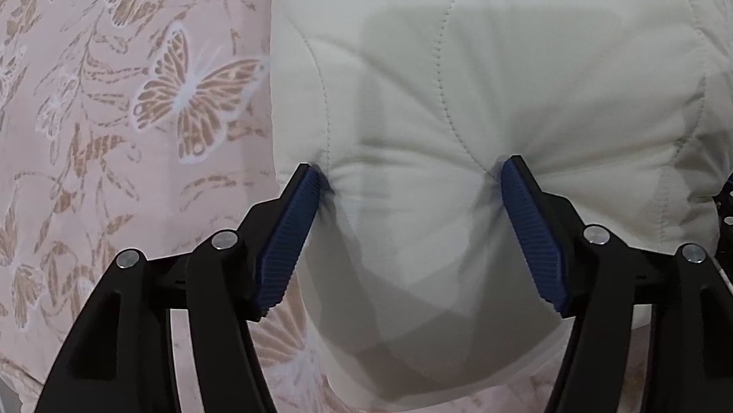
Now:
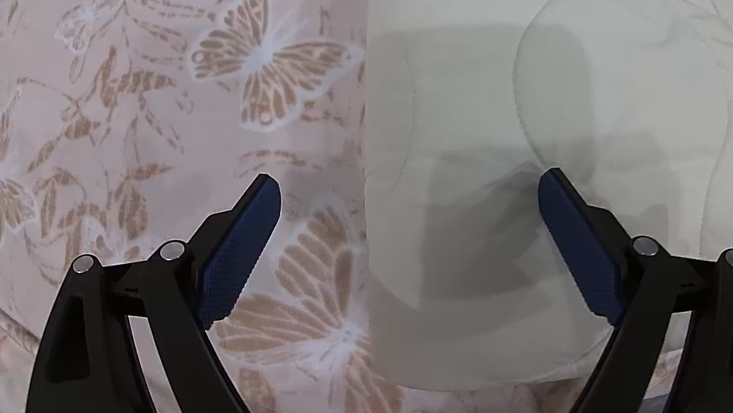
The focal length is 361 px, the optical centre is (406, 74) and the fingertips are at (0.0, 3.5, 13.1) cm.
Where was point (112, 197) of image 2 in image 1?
[95, 254]
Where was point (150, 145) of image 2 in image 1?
[114, 200]
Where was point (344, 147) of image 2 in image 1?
[269, 157]
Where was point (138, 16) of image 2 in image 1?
[91, 91]
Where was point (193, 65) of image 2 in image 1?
[135, 118]
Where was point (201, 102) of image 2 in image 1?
[145, 150]
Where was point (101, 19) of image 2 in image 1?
[66, 102]
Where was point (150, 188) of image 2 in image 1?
[120, 238]
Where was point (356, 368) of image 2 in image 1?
[333, 391]
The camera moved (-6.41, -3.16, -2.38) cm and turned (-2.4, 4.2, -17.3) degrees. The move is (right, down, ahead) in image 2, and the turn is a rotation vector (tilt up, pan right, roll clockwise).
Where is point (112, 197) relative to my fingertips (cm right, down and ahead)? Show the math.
Match in image 1: (95, 254)
Lens distortion: too large to triangulate
Depth ≈ 16.3 cm
Right of the camera ≈ -18.9 cm
Down from the camera ≈ 7.9 cm
Offset = (right, down, depth) - fingertips = (-18.9, 7.9, 16.3) - (0.0, 3.5, 13.1) = (-18.9, 4.4, 3.2) cm
Would the fingertips close on that exact spot? no
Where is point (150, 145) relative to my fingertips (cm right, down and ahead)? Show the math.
Match in image 1: (114, 200)
Lens distortion: too large to triangulate
Depth ≈ 18.4 cm
Right of the camera ≈ -16.3 cm
Down from the camera ≈ 4.5 cm
Offset = (right, down, depth) - fingertips = (-16.3, 4.5, 18.4) - (0.0, 3.5, 13.1) = (-16.3, 1.0, 5.3) cm
Would the fingertips close on that exact spot? no
